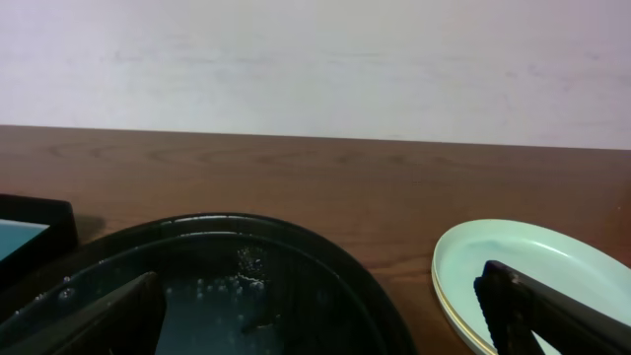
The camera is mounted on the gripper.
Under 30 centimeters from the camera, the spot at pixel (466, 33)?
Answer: nope
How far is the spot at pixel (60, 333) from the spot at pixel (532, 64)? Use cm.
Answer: 69.2 centimeters
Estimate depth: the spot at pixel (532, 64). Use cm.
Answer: 55.2 centimeters
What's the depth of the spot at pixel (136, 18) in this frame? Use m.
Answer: 0.535 meters
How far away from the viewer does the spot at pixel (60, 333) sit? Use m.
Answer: 0.061 meters
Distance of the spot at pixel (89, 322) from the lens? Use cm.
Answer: 6.6 centimeters
